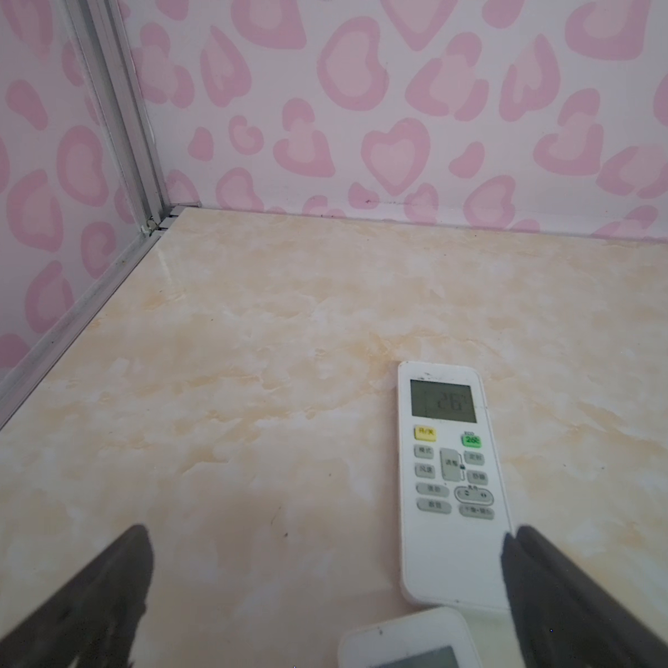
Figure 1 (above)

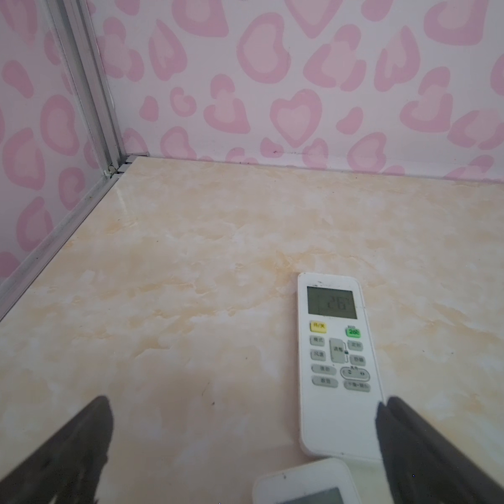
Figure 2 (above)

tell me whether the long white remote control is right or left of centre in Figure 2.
right

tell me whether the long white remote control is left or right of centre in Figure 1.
right

